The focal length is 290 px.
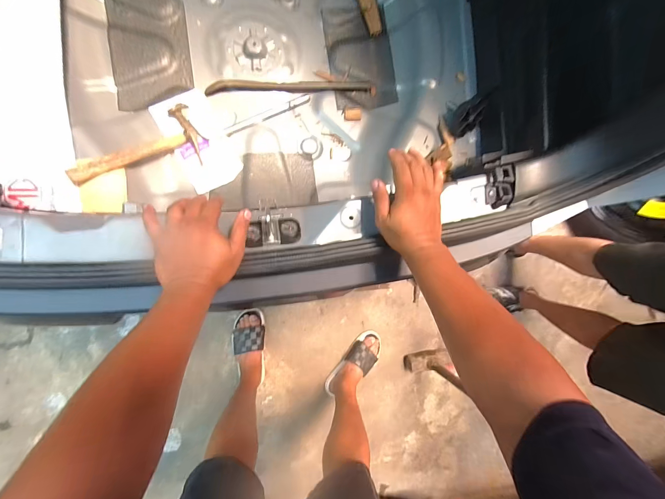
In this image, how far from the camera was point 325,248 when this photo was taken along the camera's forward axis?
483 mm

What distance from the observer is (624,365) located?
78.6cm

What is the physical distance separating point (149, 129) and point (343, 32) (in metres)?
0.472

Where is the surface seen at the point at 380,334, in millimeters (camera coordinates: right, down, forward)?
(190, 336, 1166)

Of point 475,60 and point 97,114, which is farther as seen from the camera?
point 475,60

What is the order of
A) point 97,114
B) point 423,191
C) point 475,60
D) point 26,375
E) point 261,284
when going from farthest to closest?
point 26,375 > point 475,60 > point 97,114 > point 261,284 > point 423,191

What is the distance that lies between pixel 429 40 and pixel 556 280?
3.749 feet

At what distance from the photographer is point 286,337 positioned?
111.5 centimetres

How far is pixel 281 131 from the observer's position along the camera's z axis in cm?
66.7

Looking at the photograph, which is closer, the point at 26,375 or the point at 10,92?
the point at 10,92

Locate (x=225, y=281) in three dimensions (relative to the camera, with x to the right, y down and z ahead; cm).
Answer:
(-14.8, 4.4, 40.8)

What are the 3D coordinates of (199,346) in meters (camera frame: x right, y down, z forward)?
(-0.473, 0.345, 1.050)

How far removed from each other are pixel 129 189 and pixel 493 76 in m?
0.763

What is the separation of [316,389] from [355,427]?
0.297 metres

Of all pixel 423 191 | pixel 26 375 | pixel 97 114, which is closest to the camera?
pixel 423 191

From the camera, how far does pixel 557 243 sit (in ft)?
3.313

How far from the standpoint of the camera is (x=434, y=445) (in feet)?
3.978

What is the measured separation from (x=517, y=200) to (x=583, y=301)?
113.9cm

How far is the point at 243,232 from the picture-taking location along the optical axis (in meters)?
0.428

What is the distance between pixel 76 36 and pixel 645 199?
161.8 centimetres

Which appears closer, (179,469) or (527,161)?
(527,161)

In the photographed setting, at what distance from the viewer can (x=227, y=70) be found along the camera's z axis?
0.627m

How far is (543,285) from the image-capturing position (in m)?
1.287
